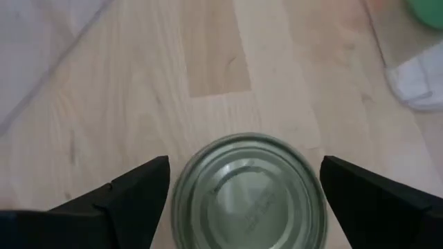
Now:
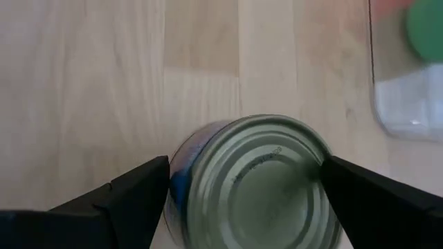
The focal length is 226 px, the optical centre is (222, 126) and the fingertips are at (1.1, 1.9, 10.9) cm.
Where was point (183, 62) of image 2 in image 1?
[204, 90]
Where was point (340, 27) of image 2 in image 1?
[338, 26]
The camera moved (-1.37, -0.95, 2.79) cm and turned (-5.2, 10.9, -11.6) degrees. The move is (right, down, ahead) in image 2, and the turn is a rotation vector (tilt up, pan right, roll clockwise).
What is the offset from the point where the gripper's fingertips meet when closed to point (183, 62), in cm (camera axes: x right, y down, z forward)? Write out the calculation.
Match in image 1: (204, 90)
Lens distortion: small, but there's too little parallax to triangulate reliably
Depth by eye ~ 12.8 cm
Right of the camera = (x - centre x) * depth / focal length = (183 - 222) * 12.8 / 226 = -2.2 cm
Down from the camera = (y - centre y) * depth / focal length = (62 - 126) * 12.8 / 226 = -3.6 cm
Offset = (right, down, depth) - fingertips = (-2.2, -3.6, 12.8) - (1.1, 1.9, 10.9) = (-3.3, -5.5, 1.9) cm
Would closing now pinch that exact spot? no
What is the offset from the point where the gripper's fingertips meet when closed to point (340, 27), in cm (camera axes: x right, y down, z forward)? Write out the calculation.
Match in image 1: (338, 26)
Lens distortion: small
With the camera's turn undone = (338, 26) rotated by (5.2, -10.9, 11.6) degrees = (310, 31)
Shift in x = 310 - 340 = -30 px
Pixels from centre = 310 - 222 = 88 px
Depth = (focal length * move right - pixels from centre * move ahead) / shift = (226 * (-1.37) - 88 * 2.79) / (-30) = (-309.62 - 245.52) / (-30) = -555.14 / (-30) = 18.5 cm
Right of the camera ~ 9.8 cm
Down from the camera ~ -8.2 cm
Offset = (right, down, depth) - fingertips = (9.8, -8.2, 18.5) - (1.1, 1.9, 10.9) = (8.7, -10.1, 7.6) cm
Would closing now pinch that exact spot? no
